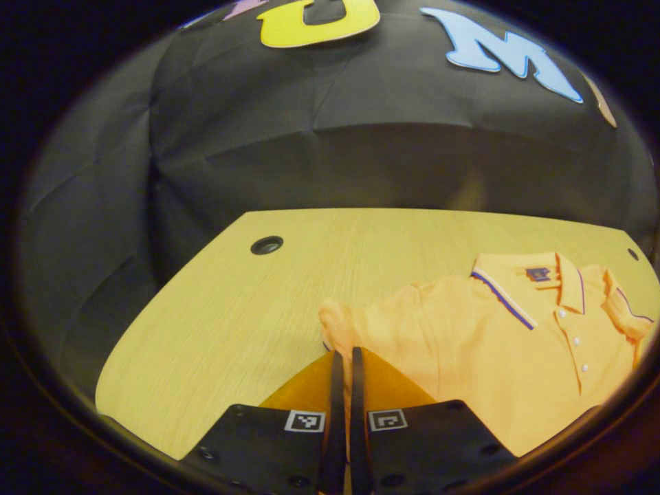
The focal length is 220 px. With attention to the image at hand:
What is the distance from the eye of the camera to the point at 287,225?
392 mm

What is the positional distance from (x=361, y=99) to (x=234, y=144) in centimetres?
31.7

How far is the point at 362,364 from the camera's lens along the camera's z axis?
0.111m

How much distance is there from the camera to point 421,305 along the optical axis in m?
0.189

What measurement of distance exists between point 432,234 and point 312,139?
12.11 inches

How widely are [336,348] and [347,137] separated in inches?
15.63

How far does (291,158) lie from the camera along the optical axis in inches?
17.07

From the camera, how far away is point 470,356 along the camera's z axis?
0.130m

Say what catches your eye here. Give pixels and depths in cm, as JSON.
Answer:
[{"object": "pale wood-grain counter", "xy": [236, 302], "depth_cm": 22.6}]

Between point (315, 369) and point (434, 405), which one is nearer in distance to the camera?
point (434, 405)

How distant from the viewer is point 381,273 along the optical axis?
0.242 metres

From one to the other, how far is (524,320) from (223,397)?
11.23 inches

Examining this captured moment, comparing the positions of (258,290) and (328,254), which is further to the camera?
(328,254)

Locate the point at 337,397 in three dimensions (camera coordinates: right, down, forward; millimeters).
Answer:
(2, 75, 76)

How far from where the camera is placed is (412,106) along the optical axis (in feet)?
0.978

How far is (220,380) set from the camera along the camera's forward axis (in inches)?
5.53

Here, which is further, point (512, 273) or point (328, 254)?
point (328, 254)

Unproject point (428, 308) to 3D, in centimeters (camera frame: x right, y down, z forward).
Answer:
(9.2, 6.5, 18.5)
